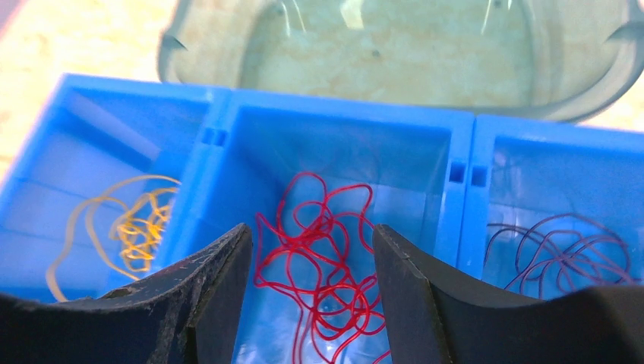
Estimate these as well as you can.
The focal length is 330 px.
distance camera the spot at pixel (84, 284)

It's roughly 290 millimeters from the lens.

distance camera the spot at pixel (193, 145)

It's roughly 308 millimeters from the lens.

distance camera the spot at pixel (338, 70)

It's roughly 345 millimeters from the lens.

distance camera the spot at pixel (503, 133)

It's roughly 172 millimeters from the lens.

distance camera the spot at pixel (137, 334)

It's roughly 55 millimeters from the lens.

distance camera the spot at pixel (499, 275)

It's roughly 245 millimeters from the lens.

